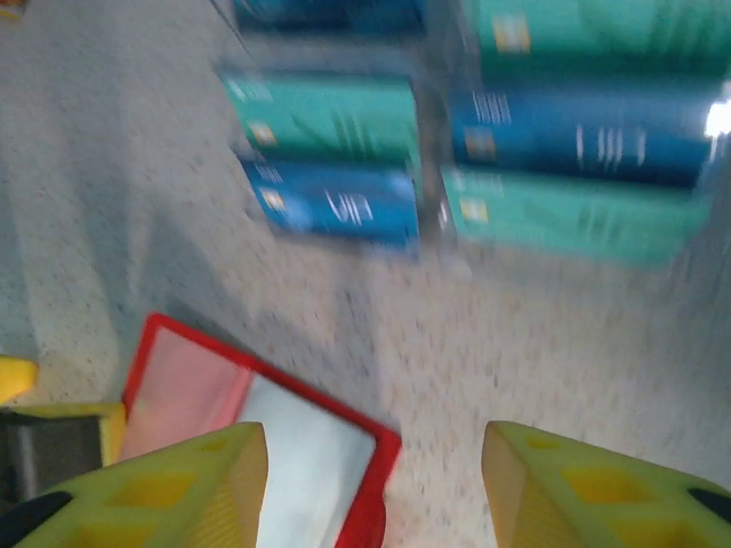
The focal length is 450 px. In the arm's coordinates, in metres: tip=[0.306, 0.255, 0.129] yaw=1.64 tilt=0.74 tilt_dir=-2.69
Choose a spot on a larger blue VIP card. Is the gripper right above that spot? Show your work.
Larger blue VIP card: at (361, 202)
Going straight down, the gripper lands at: (457, 408)
Gap right in the picture ≈ -0.032 m
Gap up in the picture ≈ 0.089 m
Picture right, in the arm's axes = (cos(yaw), sin(yaw)) = (cos(1.64), sin(1.64)) = (-0.069, 0.998)
Picture up, in the arm's axes = (-sin(yaw), cos(yaw)) = (-0.998, -0.069)
Move = gap right × picture right + gap up × picture up = -0.032 × (-0.069, 0.998) + 0.089 × (-0.998, -0.069) = (-0.087, -0.038) m
New position = tip + move = (0.306, 0.255) + (-0.087, -0.038) = (0.219, 0.217) m
Length of the move = √((-0.087)² + (-0.038)²) = 0.095 m
Lined up (within 0.02 m)? 0.095 ≥ 0.02, so no
